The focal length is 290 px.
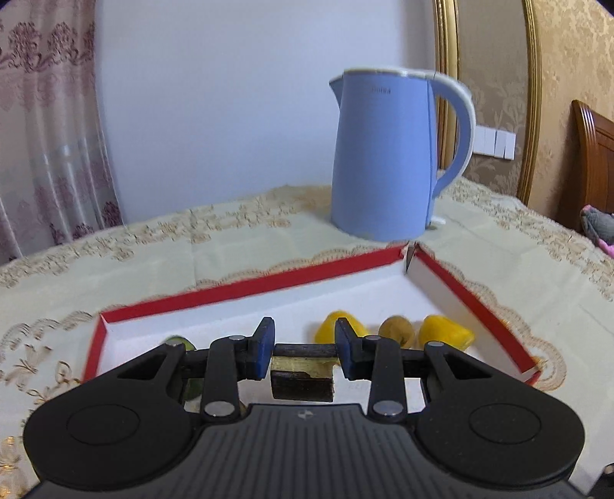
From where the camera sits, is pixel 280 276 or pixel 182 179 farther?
pixel 182 179

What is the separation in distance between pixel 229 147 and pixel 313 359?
3.162 ft

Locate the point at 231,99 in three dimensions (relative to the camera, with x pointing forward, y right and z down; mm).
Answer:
(857, -251, -530)

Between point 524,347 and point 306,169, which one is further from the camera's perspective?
point 306,169

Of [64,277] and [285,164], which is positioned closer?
[64,277]

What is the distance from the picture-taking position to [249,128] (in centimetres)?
91.2

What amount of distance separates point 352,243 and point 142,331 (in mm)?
274

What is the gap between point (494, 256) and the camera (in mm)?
339

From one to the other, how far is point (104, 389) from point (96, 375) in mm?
165

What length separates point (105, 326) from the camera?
208 millimetres

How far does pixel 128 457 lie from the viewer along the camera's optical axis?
0.128ft

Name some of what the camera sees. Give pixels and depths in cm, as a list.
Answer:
- red tray [246, 286]: 25.0 cm

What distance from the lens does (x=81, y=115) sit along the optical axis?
784mm

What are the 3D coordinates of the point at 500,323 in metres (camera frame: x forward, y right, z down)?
(0.189, 0.159, 0.056)

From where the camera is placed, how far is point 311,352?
5.23 inches

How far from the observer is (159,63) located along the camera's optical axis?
2.536 feet

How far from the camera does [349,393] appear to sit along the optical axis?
185 mm

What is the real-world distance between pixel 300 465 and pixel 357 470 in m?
0.011
